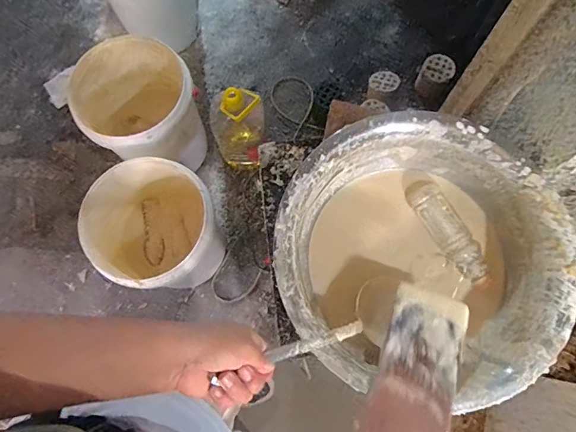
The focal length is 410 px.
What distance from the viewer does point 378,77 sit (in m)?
1.294

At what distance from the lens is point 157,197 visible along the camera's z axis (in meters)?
1.087

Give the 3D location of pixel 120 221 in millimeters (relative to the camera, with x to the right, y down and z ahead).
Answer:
(-437, 13, 1068)

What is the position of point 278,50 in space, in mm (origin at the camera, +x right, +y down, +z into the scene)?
(-32, -578, 1426)

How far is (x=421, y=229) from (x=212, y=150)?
78.2cm

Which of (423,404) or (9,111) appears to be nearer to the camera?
(423,404)

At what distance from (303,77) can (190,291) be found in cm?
79.3

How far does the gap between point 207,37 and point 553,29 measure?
1.133m

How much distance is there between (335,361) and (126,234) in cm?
74.8

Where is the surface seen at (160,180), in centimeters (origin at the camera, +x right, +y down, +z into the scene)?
(-33.1, -9.3, 106.3)

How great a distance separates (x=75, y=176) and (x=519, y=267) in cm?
124.6

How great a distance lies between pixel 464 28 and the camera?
1.433m

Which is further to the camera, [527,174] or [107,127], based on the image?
[107,127]

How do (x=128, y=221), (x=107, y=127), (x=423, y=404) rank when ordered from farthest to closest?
(x=107, y=127) > (x=128, y=221) > (x=423, y=404)

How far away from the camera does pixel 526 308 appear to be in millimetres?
607

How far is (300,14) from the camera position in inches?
57.31

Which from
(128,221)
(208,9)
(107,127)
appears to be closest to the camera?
(128,221)

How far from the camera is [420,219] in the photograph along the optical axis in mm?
691

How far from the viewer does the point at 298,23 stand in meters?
1.446

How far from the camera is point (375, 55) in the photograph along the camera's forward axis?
1400mm

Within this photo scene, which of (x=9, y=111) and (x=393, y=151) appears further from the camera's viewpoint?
(x=9, y=111)

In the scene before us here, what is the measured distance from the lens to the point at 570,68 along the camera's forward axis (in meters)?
0.552

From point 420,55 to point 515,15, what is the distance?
0.826 meters
